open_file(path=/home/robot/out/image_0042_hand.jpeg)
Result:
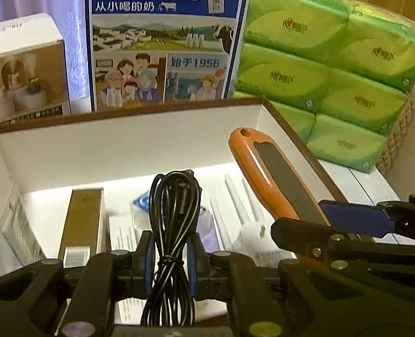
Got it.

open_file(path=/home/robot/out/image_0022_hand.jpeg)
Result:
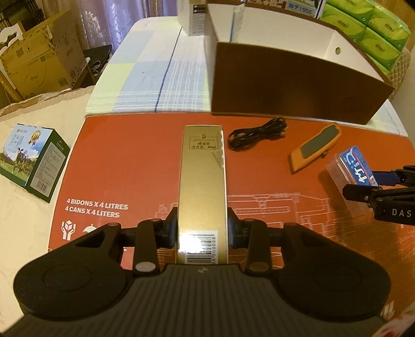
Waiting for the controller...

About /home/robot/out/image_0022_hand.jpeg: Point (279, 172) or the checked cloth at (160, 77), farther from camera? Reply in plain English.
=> Of point (279, 172) and the checked cloth at (160, 77), the one with the larger depth is the checked cloth at (160, 77).
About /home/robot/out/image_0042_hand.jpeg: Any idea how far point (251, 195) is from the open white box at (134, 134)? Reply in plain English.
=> The real-world distance between point (251, 195) and the open white box at (134, 134) is approximately 17.9 centimetres.
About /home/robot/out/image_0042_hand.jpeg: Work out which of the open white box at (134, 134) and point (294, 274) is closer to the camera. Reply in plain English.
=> Of the open white box at (134, 134) and point (294, 274), nearest the camera position is point (294, 274).
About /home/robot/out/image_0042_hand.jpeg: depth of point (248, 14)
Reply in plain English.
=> Looking through the camera, point (248, 14) is about 38.2 centimetres away.
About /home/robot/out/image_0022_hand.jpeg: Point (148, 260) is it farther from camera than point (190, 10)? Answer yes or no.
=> No
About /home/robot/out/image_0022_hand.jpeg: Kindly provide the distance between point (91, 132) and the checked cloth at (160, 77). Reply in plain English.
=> From point (91, 132) to the checked cloth at (160, 77) it is 15.8 centimetres.
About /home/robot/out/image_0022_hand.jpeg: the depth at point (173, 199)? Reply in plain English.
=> From where the picture was taken, point (173, 199) is about 22.0 centimetres away.
